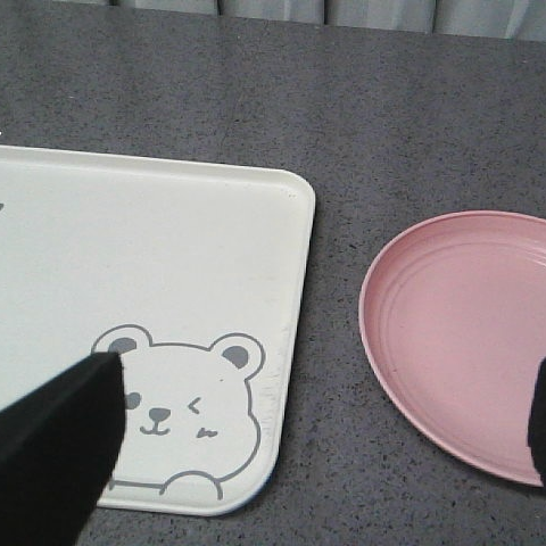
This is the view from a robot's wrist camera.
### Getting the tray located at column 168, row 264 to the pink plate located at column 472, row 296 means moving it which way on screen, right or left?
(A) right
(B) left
(A) right

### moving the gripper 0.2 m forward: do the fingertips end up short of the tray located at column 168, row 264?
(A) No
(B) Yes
(B) Yes

